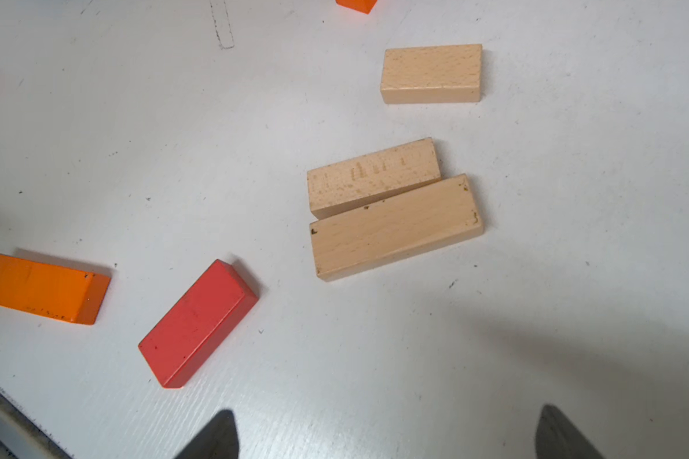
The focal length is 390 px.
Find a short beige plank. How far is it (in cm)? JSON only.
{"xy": [423, 220], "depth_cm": 20.6}
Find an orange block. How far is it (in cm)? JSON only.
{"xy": [57, 292], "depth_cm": 24.2}
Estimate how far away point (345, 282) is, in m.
0.217
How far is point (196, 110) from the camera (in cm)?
29.0
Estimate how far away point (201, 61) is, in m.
0.309
